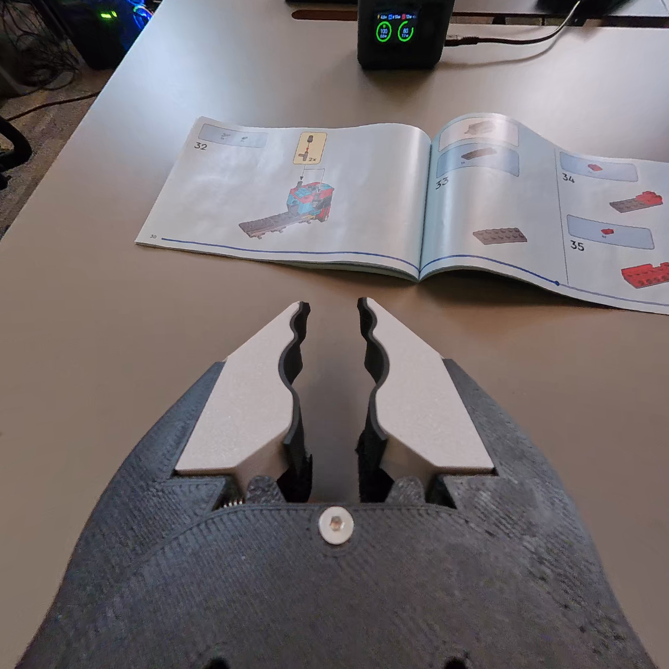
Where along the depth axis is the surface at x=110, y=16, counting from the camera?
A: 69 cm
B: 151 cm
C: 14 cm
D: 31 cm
B

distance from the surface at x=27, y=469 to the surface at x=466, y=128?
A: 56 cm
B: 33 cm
B

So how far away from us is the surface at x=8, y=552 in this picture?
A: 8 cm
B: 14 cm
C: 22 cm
B

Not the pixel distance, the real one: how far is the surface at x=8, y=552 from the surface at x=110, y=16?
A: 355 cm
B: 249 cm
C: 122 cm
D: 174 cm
B

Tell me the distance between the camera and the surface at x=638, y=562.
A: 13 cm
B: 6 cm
A

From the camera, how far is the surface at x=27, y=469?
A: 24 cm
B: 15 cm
B

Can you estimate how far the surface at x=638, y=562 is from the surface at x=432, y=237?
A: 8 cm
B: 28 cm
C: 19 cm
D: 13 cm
C

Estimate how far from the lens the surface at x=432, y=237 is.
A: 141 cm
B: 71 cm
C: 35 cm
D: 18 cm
D

